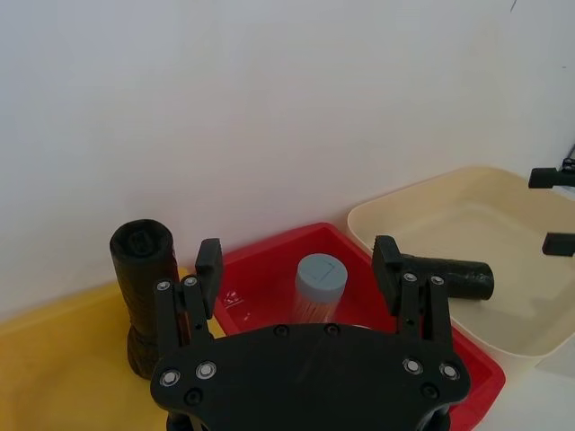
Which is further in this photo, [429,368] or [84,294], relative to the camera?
[84,294]

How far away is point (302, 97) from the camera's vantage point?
0.339m

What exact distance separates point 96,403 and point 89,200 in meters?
0.178

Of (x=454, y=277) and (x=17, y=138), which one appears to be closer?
(x=17, y=138)

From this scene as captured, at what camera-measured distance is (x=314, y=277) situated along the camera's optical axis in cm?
35.3

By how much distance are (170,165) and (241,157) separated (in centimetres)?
6.7

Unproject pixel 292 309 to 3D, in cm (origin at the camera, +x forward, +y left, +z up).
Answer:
(39.4, -0.6, -10.3)

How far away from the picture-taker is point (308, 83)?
33.4 cm

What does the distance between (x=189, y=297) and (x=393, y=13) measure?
337 millimetres

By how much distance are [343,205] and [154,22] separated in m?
0.307

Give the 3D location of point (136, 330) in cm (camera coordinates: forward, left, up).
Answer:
(28.5, 12.2, -9.3)

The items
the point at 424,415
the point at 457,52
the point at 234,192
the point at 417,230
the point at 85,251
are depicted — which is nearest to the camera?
the point at 424,415

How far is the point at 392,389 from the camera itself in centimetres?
10.1

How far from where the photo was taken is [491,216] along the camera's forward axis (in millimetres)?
634

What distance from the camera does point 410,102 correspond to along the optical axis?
16.90 inches

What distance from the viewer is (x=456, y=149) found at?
547 mm

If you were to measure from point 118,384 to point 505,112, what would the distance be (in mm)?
647

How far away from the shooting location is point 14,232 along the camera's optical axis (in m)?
0.262

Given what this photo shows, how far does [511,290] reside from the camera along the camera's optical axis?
502mm

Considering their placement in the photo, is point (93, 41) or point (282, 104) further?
point (282, 104)

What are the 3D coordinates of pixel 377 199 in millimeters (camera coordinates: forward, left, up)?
(495, -127, 23)

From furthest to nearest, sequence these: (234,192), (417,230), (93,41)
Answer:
(417,230), (234,192), (93,41)

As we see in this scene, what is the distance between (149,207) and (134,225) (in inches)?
2.25
